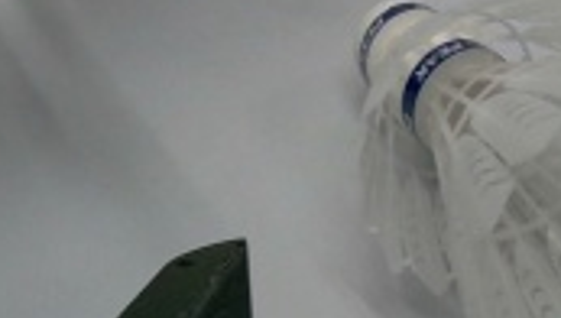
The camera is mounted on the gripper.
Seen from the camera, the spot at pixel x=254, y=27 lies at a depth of 23.5 centimeters.
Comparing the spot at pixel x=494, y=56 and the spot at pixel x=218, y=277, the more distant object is the spot at pixel x=494, y=56.
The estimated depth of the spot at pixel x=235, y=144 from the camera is 19.9 centimeters.
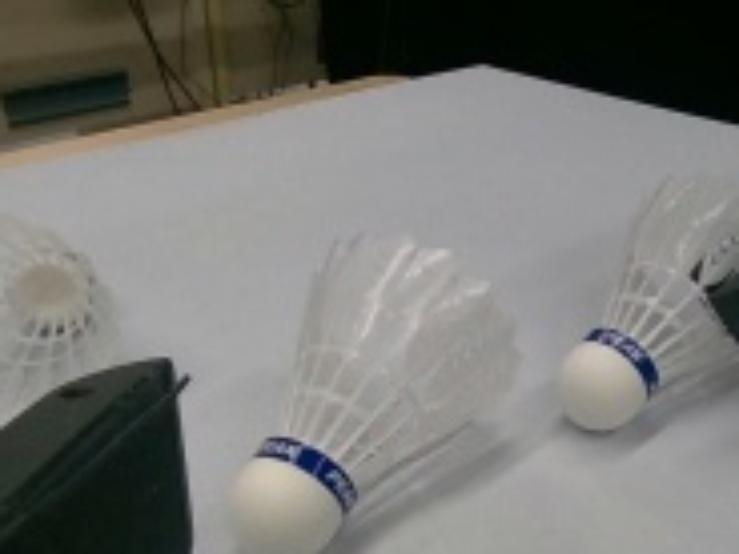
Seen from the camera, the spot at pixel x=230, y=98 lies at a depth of 177.5 centimeters.
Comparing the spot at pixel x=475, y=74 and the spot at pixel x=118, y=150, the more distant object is the spot at pixel x=475, y=74.
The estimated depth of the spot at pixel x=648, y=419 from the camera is 25.7 centimeters.
